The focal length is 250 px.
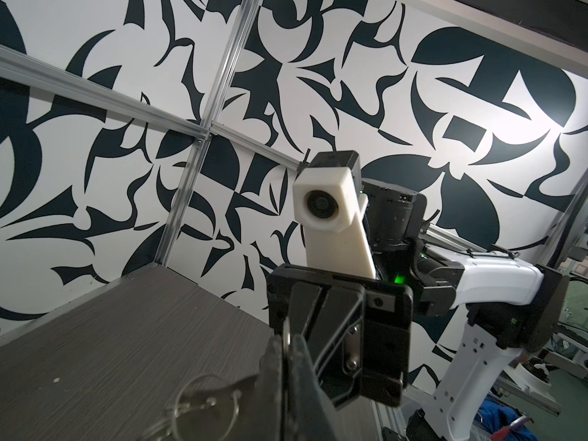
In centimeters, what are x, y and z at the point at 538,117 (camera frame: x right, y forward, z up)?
(64.4, 66.7, 25.6)

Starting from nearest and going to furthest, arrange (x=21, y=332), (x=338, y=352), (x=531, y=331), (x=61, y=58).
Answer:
(x=338, y=352) < (x=61, y=58) < (x=531, y=331) < (x=21, y=332)

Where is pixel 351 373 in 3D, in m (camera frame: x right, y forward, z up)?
(0.035, 0.156, -0.088)

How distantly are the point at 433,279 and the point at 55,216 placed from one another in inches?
23.68

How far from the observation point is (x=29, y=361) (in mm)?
386

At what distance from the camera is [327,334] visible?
13.6cm

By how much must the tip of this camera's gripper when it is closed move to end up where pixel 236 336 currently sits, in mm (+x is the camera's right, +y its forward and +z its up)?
(-147, 554, -236)

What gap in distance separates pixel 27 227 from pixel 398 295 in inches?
21.92

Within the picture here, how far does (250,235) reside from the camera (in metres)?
0.798

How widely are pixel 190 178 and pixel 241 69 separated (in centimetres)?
35.0

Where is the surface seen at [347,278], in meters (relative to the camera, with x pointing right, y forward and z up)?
(0.038, 0.179, -0.038)

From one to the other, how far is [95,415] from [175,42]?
65.1 cm

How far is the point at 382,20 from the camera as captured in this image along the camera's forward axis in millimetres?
668

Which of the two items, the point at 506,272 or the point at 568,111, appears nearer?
the point at 506,272

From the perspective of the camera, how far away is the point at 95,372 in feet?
1.371

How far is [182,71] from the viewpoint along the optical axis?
0.567m

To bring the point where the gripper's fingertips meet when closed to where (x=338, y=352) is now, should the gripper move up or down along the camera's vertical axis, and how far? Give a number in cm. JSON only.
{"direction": "down", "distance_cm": 2.7}

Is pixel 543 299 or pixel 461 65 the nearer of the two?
pixel 543 299

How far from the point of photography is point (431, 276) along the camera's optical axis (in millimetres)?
264

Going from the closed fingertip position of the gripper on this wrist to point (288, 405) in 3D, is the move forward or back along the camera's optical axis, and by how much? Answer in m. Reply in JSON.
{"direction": "back", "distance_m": 0.026}

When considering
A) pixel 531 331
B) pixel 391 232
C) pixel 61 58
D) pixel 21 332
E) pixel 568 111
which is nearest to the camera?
pixel 391 232

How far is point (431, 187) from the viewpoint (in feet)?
2.360

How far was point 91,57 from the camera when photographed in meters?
0.365

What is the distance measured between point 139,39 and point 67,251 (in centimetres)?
41.1

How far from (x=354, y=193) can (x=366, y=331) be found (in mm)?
88

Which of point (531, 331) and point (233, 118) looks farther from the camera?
point (233, 118)

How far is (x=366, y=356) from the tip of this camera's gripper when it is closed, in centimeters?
10.0
